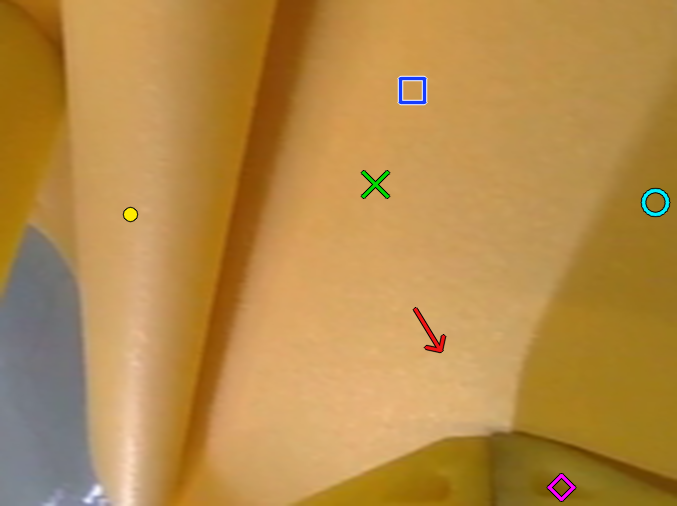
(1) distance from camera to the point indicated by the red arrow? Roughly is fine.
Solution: 0.09m.
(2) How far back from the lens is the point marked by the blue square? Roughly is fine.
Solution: 0.08m.
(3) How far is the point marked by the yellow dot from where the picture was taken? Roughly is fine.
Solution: 0.10m.
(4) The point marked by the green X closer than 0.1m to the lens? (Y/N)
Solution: Y.
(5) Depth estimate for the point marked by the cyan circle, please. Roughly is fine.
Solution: 0.06m.
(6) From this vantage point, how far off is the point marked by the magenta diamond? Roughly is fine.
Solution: 0.08m.
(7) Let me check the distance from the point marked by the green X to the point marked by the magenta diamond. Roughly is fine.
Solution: 0.03m.
